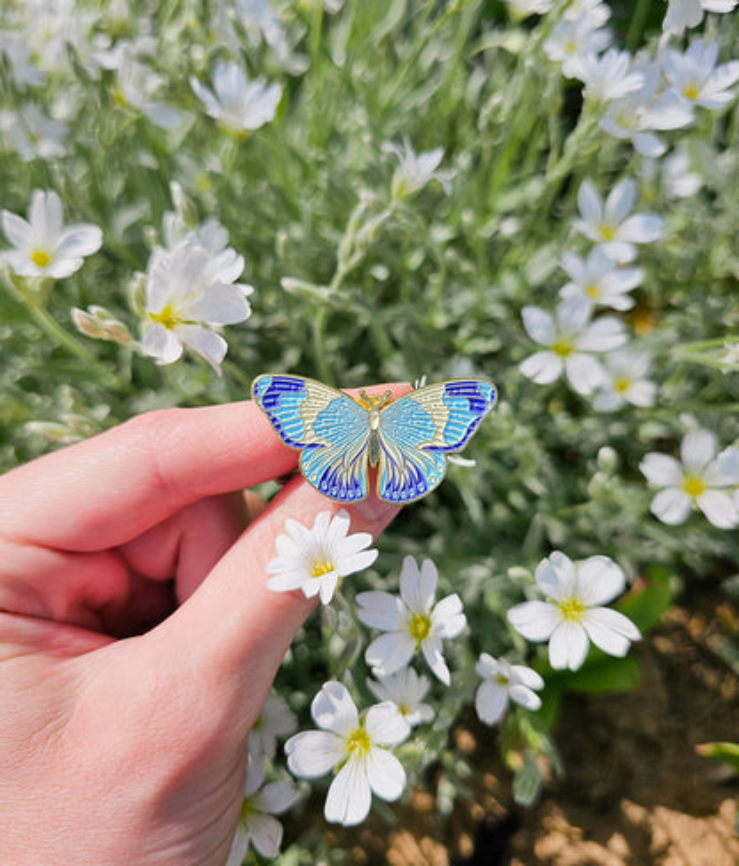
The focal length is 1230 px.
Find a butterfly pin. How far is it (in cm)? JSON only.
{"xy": [373, 433], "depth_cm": 20.1}
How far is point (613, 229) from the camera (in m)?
0.263
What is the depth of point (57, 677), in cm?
20.6
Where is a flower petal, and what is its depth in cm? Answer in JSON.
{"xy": [349, 795], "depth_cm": 20.9}
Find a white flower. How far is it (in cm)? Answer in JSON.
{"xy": [350, 753], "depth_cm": 21.5}
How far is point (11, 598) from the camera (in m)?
0.217
